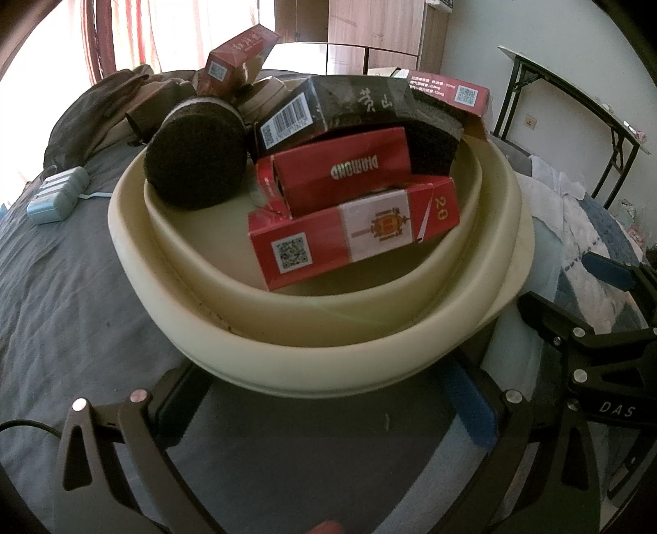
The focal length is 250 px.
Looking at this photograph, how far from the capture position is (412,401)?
0.100 meters

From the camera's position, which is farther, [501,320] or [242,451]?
[501,320]

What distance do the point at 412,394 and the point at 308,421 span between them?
49 mm

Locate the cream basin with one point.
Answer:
[287, 349]

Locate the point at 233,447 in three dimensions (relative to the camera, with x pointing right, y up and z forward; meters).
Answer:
(-0.041, -0.080, 0.085)

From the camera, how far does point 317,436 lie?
91 millimetres

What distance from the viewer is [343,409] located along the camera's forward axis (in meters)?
0.099

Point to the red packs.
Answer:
(357,230)

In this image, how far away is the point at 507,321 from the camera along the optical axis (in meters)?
0.119

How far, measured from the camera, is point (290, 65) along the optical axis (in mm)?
1557

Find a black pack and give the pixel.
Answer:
(328, 111)

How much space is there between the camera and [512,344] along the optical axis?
0.360ft

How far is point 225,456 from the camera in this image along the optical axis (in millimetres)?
82

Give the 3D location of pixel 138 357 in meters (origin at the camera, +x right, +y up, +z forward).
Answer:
(-0.103, -0.051, 0.105)

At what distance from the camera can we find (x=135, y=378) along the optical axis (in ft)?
0.321

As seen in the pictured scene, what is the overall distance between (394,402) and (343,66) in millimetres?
1946

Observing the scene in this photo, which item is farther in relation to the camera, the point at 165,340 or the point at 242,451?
the point at 165,340

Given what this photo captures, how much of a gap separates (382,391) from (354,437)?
0.082 ft

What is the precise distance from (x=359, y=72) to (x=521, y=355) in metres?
1.857

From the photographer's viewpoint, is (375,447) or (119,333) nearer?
(375,447)
